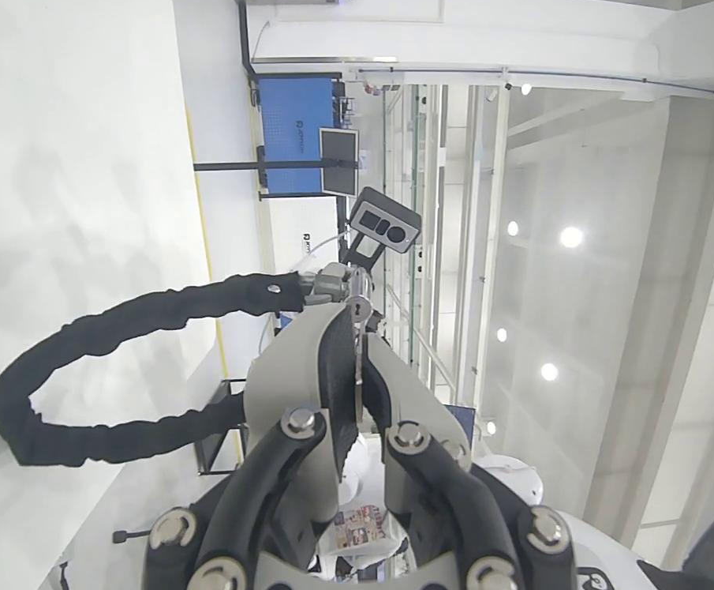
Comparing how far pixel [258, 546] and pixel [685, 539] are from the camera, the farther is pixel [685, 539].
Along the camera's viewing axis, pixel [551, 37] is 11.5 feet out.
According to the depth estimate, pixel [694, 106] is 12.3 feet from the camera.
